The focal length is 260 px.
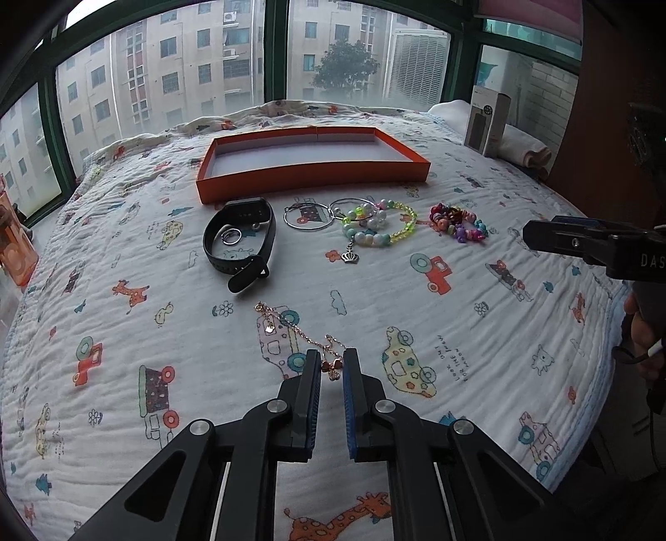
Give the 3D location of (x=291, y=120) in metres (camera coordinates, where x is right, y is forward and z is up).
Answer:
(-0.098, 0.495, 0.394)

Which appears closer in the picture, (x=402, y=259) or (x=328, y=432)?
(x=328, y=432)

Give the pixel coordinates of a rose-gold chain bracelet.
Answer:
[299,333]

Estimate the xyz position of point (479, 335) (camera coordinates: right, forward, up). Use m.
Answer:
(0.102, 0.157, -0.032)

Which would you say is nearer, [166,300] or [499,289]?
[166,300]

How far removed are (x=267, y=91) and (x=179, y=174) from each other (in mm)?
358

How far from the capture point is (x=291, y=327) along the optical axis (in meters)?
0.16

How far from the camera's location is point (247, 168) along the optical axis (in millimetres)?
321

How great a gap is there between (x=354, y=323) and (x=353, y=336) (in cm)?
1.0

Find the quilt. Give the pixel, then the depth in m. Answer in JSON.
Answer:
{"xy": [124, 291], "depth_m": 0.168}

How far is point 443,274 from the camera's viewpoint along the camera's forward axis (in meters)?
0.20

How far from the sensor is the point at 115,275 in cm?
17.9

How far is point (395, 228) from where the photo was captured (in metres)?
0.24

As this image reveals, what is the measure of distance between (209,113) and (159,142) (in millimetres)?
148

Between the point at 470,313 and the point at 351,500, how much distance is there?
0.481 ft

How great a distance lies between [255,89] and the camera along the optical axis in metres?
0.47

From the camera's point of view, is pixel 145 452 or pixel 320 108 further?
pixel 320 108

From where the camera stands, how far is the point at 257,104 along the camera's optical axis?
1.663ft

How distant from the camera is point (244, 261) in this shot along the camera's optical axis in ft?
0.56
